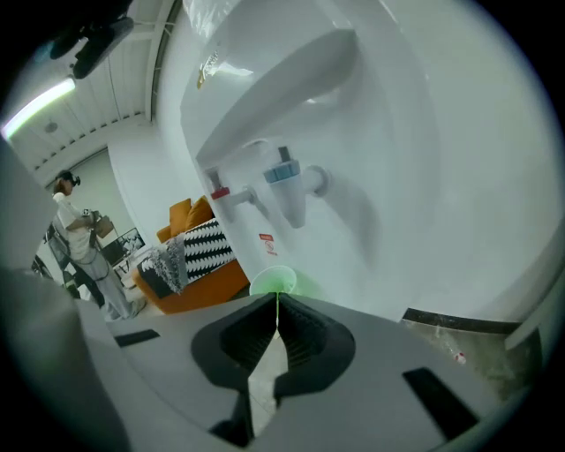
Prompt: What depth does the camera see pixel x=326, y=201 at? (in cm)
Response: 11.9 cm

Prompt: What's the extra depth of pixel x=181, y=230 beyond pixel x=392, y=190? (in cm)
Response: 138.6 cm

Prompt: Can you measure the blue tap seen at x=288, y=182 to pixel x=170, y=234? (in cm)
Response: 207.8 cm

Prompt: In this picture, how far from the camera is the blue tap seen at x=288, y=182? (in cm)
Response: 8.0 cm

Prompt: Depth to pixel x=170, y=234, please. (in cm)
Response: 150.8 cm

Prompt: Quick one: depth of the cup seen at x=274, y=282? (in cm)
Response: 21.4 cm

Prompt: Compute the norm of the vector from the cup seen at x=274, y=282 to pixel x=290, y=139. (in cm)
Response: 20.3 cm

